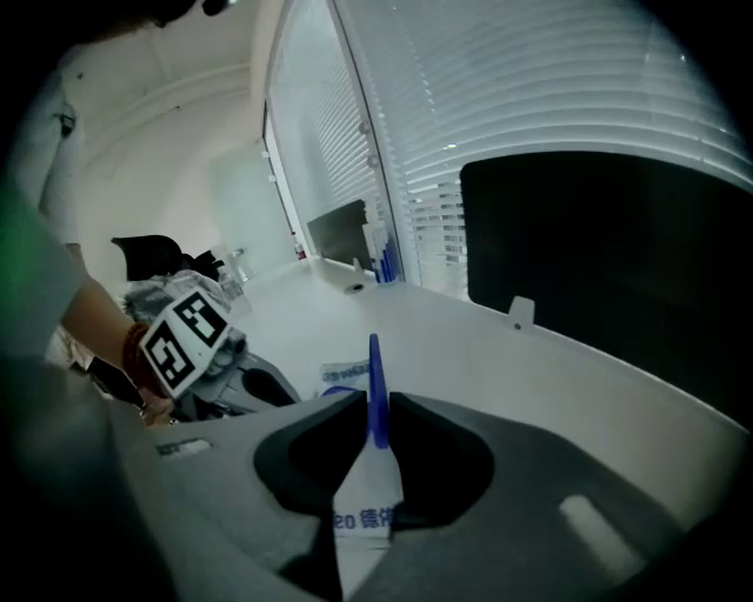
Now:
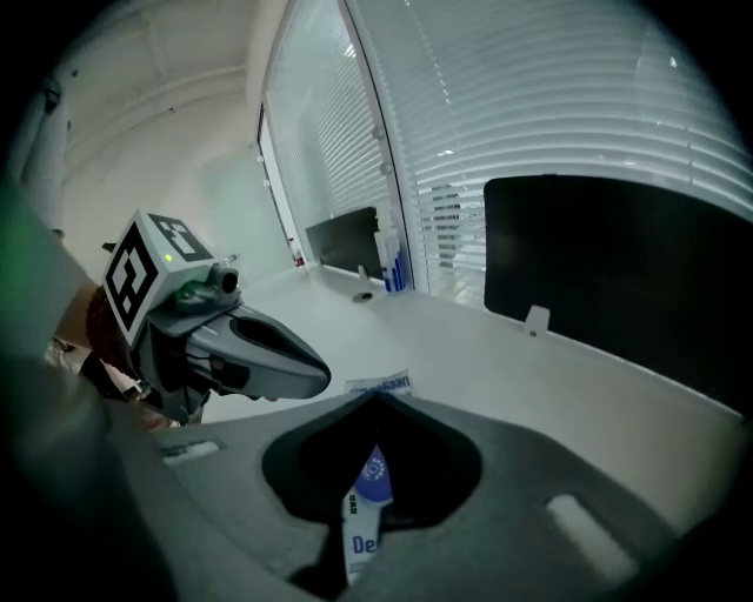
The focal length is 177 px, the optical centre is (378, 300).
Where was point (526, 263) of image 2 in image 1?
[507, 251]
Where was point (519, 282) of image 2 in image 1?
[501, 272]
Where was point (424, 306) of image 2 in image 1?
[412, 297]
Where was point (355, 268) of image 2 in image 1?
[351, 261]
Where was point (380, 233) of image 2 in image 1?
[368, 225]
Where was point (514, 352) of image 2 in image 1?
[494, 345]
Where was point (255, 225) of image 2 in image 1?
[262, 219]
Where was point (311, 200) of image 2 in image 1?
[312, 194]
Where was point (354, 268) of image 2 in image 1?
[350, 261]
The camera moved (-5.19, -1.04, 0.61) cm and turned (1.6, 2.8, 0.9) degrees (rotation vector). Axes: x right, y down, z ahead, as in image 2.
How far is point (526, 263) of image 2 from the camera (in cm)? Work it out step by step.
In image 1: (507, 251)
Lens distortion: too large to triangulate
Depth by eye ≈ 22.3 cm
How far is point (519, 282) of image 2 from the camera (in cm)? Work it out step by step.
In image 1: (501, 272)
Lens distortion: too large to triangulate
Depth by eye ≈ 24.4 cm
